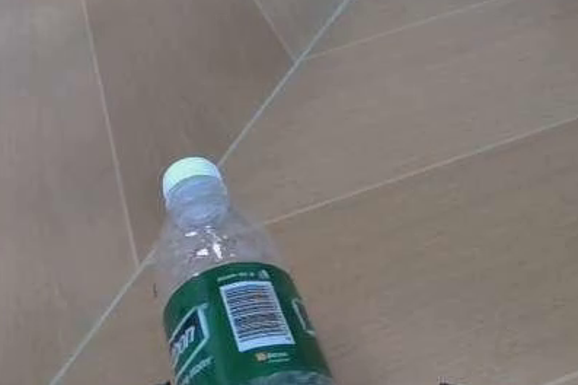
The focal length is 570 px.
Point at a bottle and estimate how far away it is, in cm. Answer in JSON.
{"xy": [254, 382], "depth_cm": 19.8}
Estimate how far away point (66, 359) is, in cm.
28.1
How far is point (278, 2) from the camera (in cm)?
46.3
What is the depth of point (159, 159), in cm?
36.5
